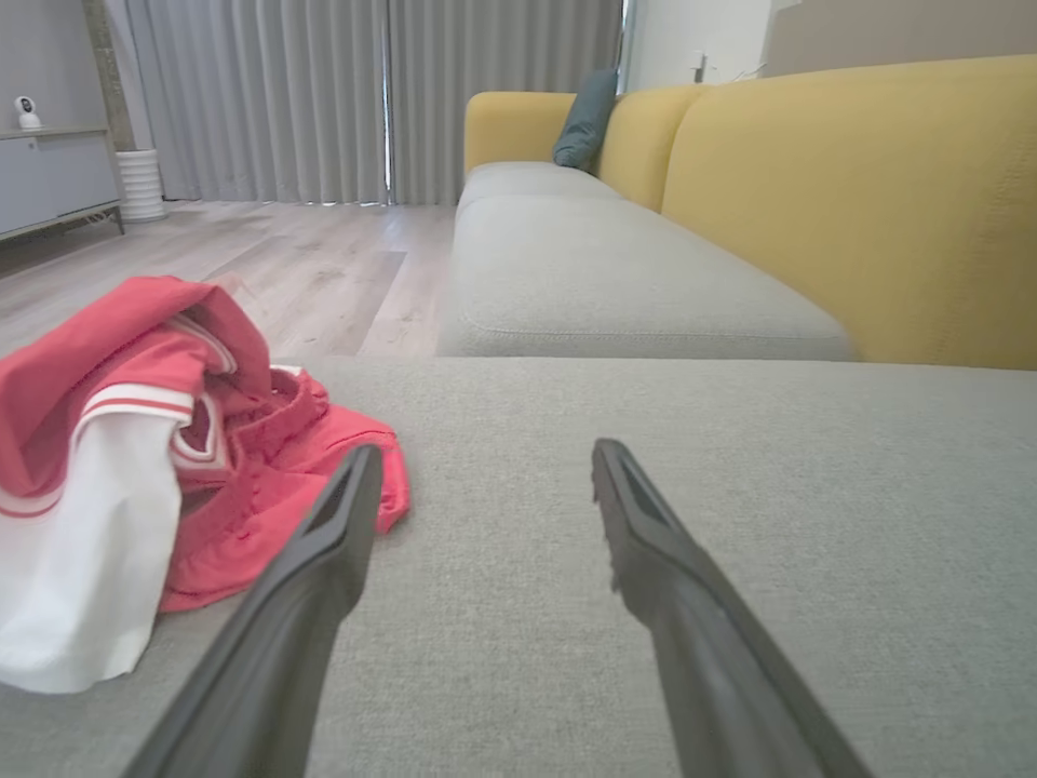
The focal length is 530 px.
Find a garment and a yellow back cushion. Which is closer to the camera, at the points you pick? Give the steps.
Garment: at (132, 457), depth: about 22.5 cm
Yellow back cushion: at (943, 190), depth: about 61.2 cm
Compare the depths: 22.5 < 61.2
Closer to the camera: garment
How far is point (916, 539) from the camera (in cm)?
27.4
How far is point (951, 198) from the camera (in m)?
0.60
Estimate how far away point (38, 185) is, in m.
2.06
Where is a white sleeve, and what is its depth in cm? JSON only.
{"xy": [26, 595], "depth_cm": 20.7}
